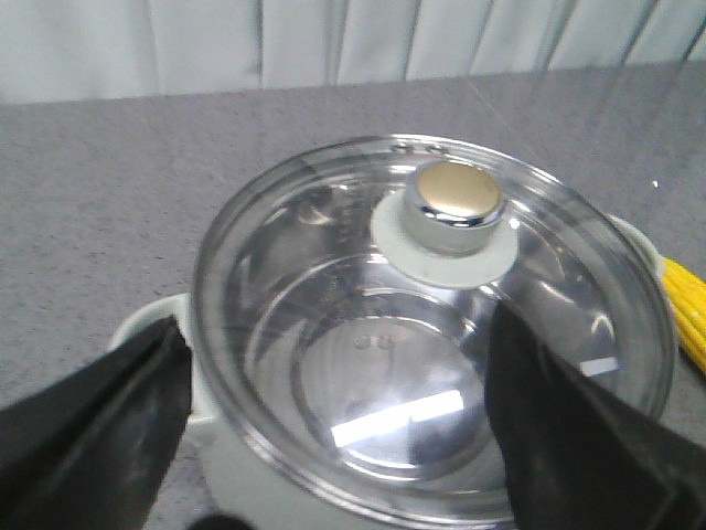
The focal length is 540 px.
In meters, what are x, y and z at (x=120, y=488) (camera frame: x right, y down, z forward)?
(-0.035, 0.038, 0.083)

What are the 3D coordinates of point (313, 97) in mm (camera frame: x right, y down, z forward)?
(-49, -175, 663)

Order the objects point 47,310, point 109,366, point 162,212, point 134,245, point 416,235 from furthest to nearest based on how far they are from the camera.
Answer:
point 162,212 > point 134,245 > point 47,310 > point 416,235 > point 109,366

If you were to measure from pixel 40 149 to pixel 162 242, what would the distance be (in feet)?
0.610

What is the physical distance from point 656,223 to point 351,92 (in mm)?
376

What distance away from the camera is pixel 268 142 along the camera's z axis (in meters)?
0.585

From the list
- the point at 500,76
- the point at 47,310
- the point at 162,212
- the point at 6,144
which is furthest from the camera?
the point at 500,76

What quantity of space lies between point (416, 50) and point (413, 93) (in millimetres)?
54

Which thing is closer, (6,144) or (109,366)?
(109,366)

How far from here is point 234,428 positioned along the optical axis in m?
0.217

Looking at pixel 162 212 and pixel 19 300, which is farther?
pixel 162 212

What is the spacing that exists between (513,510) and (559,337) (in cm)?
22.8

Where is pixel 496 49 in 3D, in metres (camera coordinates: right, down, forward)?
(0.192, -0.257, 0.731)

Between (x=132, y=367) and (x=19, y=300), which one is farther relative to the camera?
(x=19, y=300)

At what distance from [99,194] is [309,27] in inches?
11.72

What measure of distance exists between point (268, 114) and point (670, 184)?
45.4 cm

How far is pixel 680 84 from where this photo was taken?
78.2 centimetres

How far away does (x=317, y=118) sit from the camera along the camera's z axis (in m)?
0.631

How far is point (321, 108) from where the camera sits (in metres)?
0.648

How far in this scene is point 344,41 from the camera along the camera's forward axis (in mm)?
651

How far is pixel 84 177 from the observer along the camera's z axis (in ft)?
1.694

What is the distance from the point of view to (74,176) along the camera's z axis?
51.6 centimetres

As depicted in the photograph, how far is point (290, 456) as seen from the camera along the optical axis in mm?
208
